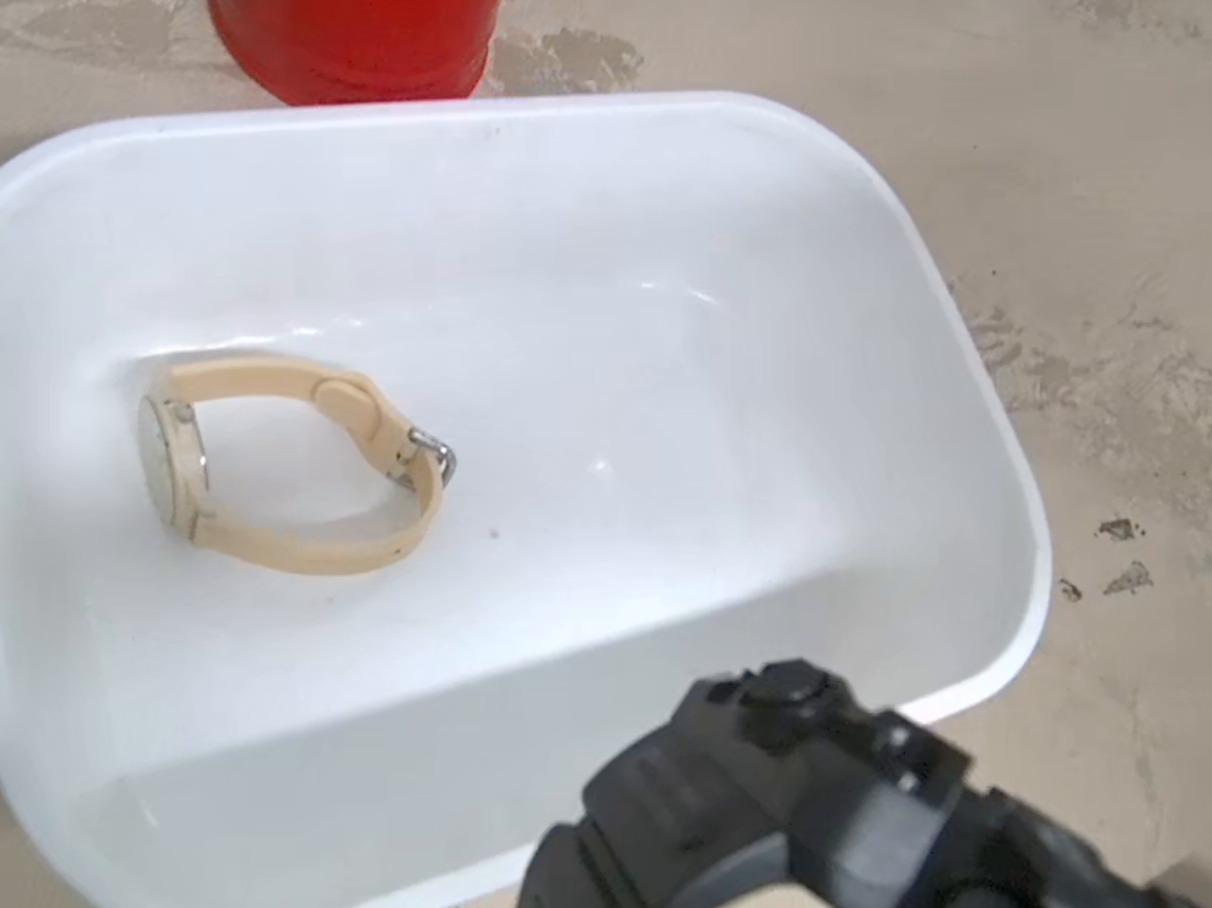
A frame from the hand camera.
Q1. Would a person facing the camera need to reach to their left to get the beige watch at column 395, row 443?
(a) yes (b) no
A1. b

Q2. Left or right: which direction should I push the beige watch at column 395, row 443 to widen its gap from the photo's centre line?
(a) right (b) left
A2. b

